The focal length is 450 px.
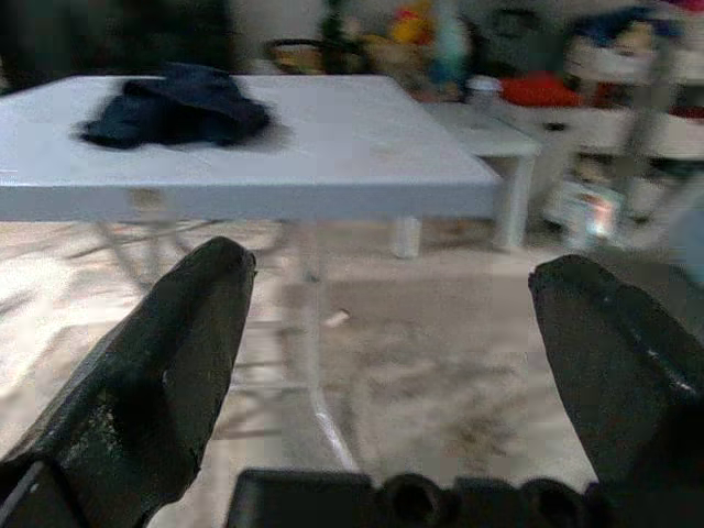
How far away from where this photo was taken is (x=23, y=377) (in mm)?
1171

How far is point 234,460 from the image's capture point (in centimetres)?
95.2

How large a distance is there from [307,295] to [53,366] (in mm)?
805

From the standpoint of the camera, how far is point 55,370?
3.930 feet

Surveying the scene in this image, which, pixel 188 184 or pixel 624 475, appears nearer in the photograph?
pixel 624 475

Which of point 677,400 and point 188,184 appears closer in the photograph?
point 677,400

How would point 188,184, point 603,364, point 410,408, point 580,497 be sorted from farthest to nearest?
point 410,408
point 188,184
point 603,364
point 580,497

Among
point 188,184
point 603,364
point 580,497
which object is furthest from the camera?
point 188,184

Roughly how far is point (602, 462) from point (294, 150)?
1.643ft

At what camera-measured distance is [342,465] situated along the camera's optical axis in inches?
37.20

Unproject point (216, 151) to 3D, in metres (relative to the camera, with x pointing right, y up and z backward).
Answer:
(-0.157, 0.125, -0.516)

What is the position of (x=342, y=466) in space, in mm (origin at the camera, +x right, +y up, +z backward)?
(-20, -443, -945)

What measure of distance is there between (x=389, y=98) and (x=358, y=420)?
721 millimetres

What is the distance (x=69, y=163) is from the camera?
18.74 inches

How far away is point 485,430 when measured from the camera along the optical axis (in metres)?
1.035

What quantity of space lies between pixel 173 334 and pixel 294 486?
0.028 metres

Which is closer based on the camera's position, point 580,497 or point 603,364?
point 580,497

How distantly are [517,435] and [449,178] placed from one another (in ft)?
2.617

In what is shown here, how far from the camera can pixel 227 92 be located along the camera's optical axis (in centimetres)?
54.5

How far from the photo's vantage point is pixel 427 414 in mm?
1075

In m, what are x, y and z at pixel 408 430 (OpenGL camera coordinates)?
(0.132, -0.400, -1.034)

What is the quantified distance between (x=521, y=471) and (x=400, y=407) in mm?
296

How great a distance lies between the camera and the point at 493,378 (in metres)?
1.173
